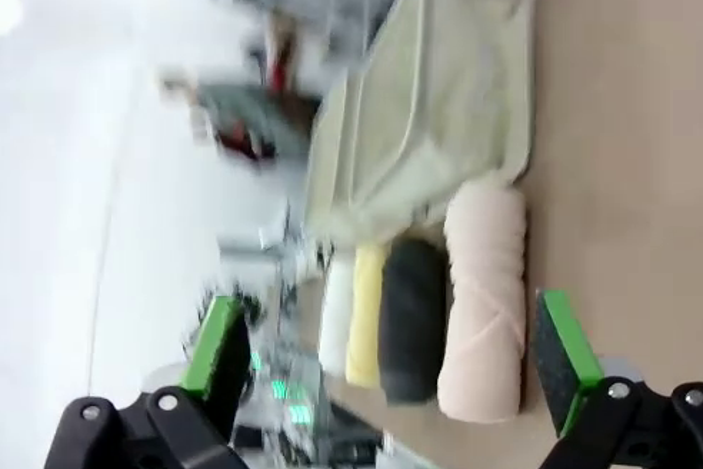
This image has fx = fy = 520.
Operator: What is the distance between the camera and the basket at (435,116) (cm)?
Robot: 48.1 cm
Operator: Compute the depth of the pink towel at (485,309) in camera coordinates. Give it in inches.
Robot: 17.3 in
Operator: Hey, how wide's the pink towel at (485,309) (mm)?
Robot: 67 mm
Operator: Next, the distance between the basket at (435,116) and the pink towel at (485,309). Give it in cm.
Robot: 18.2 cm
